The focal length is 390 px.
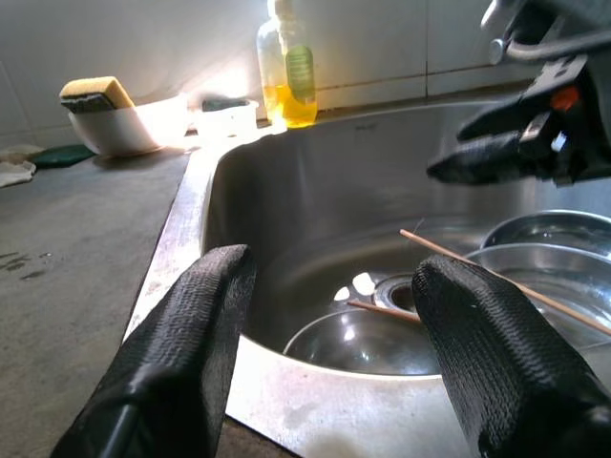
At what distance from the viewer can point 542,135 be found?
20.1 cm

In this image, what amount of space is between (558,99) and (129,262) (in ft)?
0.79

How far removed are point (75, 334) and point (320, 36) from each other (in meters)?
0.50

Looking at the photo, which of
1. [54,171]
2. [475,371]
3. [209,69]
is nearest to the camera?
[475,371]

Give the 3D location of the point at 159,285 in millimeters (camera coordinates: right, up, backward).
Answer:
(-71, -27, -185)

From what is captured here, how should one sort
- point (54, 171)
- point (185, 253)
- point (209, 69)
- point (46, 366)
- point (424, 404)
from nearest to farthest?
1. point (424, 404)
2. point (46, 366)
3. point (185, 253)
4. point (54, 171)
5. point (209, 69)

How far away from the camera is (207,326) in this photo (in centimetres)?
6.5

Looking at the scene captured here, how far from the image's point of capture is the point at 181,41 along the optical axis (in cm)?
51.3

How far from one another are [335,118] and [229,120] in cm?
14.4

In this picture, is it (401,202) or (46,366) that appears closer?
(46,366)

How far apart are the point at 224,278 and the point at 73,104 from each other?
434mm

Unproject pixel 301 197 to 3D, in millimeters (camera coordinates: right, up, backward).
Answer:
(-10, 43, -528)

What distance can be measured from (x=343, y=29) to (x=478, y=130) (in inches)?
14.18

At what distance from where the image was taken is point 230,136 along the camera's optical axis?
49.2 centimetres

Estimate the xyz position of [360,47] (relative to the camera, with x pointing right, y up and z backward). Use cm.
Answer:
(7.4, 25.8, -55.1)

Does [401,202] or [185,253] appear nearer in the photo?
[185,253]

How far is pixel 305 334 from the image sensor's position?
0.35 m

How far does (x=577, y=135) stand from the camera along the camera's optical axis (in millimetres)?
198

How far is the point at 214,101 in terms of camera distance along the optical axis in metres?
0.54

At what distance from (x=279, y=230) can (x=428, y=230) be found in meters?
0.21

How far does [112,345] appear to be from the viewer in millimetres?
150

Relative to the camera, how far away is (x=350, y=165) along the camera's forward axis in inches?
21.50

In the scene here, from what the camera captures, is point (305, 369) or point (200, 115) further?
point (200, 115)
